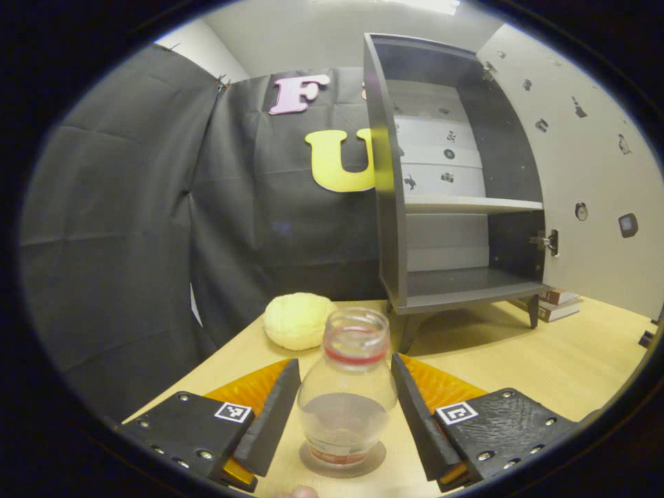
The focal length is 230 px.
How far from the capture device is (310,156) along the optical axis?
0.801 metres

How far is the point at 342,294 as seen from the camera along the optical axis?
2.688 ft

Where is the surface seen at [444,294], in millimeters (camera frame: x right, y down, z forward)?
(229, 107, 401)

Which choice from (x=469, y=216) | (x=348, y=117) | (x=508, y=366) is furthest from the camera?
(x=348, y=117)

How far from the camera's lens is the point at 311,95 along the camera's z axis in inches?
32.84

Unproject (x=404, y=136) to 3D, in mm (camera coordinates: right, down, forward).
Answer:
(235, -430, 622)

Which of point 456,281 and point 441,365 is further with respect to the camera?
point 456,281

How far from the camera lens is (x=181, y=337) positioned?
647 mm

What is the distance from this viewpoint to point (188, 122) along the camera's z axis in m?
0.703

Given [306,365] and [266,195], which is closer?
[306,365]

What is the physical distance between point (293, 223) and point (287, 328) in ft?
1.567

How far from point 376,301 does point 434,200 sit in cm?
52.4

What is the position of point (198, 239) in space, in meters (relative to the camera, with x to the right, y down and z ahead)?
(-0.555, -0.046, 0.798)

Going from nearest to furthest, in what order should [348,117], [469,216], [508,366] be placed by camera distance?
[508,366] → [469,216] → [348,117]

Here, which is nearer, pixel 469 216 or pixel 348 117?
pixel 469 216

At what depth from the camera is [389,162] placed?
36.8cm

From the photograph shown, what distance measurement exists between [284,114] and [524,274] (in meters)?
1.150

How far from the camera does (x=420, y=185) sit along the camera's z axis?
24.77 inches

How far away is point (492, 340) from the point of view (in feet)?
1.220

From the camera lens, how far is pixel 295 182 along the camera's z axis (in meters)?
0.798

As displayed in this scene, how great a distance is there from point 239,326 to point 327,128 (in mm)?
1027

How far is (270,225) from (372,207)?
38.5 centimetres

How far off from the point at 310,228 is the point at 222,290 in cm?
46.0
